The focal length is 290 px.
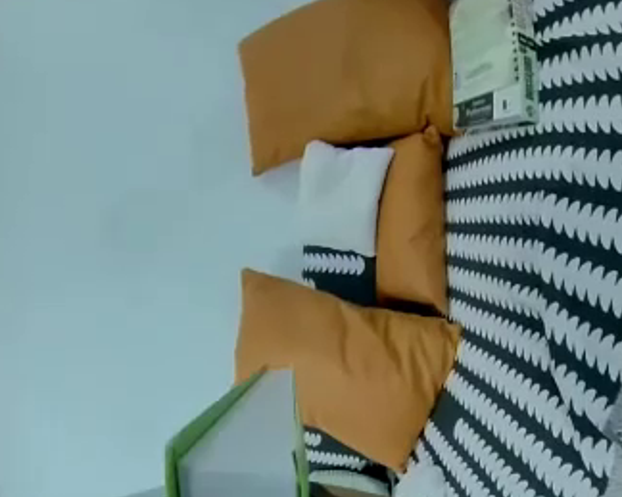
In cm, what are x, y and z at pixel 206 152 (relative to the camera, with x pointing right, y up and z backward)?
(-27.5, 27.6, -78.8)

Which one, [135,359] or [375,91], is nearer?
[375,91]

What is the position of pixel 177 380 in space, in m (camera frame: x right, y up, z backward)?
(-0.413, -0.396, -0.762)

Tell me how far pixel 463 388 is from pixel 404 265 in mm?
267

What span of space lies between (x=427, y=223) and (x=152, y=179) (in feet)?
2.318

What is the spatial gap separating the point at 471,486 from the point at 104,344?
1031mm

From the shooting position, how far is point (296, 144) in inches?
27.13

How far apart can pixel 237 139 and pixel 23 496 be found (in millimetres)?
1906

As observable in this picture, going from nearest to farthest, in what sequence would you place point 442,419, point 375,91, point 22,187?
1. point 442,419
2. point 375,91
3. point 22,187

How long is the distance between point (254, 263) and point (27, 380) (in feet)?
3.264

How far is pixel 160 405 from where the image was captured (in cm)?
75.3

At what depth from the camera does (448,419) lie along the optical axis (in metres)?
0.482

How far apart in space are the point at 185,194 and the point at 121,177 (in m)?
0.207

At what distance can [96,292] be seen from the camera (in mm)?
741

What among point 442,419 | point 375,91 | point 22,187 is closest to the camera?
point 442,419

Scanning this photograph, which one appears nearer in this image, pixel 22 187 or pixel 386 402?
pixel 386 402

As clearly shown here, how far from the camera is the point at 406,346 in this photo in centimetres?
54.0

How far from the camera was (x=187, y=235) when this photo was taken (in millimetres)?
778

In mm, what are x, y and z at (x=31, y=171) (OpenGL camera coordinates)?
(-880, 332, -726)

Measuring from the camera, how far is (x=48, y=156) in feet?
2.412

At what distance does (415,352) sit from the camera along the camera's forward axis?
1.744ft

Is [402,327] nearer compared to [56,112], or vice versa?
[402,327]

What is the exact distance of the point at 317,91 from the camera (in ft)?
2.067
